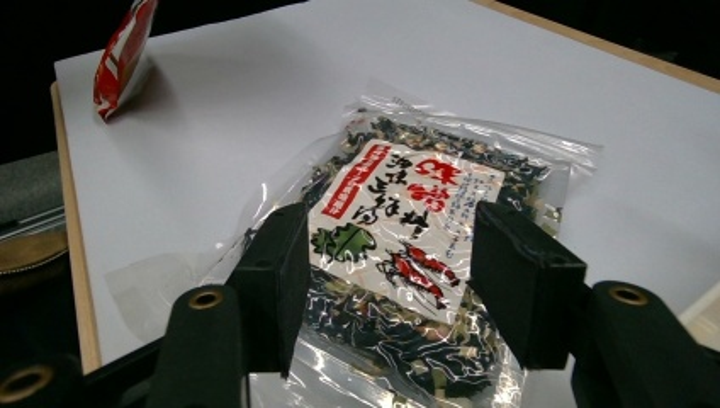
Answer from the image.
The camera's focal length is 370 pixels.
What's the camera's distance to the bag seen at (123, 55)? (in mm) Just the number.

311

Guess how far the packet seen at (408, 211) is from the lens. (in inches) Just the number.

8.8

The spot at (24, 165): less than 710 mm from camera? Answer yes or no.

No.

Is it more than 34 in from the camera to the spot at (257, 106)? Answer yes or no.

No.

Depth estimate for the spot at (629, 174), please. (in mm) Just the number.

263

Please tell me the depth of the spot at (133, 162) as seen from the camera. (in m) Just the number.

0.293

